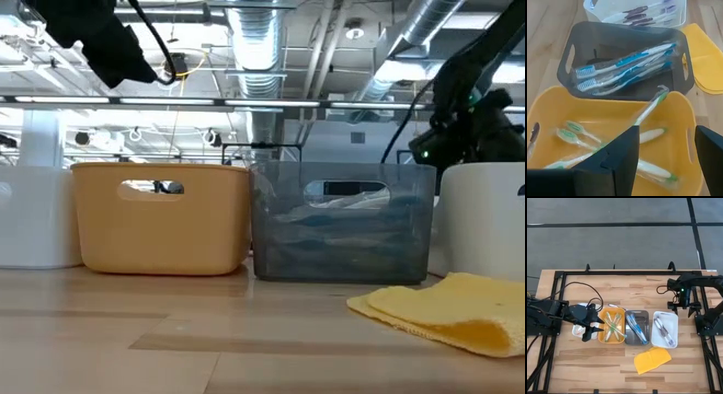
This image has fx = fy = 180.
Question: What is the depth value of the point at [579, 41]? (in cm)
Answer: 32.6 cm

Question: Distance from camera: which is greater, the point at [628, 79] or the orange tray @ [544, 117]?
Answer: The point at [628, 79]

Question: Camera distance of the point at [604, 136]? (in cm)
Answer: 28.9 cm

